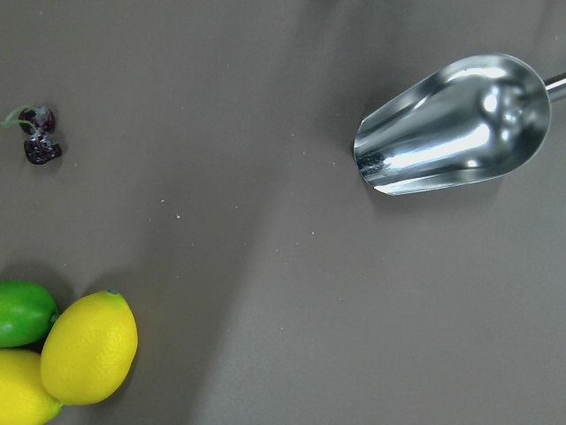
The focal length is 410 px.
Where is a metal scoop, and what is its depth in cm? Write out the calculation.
Position in the image: (466, 126)
Edge pixels: (447, 66), (476, 182)
Size in pixels = √((476 - 447)² + (182 - 66)²) = 120 px
Physical size ≈ 9.5 cm
Distance = focal length · physical size / size in pixels = 410 · 9.5 / 120 = 32.5 cm
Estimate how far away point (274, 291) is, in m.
0.351
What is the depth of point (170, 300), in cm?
35.3
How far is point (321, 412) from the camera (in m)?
0.349
